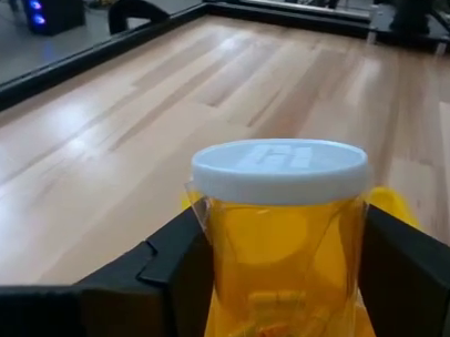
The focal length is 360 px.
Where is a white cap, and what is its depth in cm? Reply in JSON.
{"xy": [254, 172], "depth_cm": 8.1}
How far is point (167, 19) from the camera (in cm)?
58.7
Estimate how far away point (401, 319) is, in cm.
7.4
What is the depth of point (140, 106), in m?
0.379
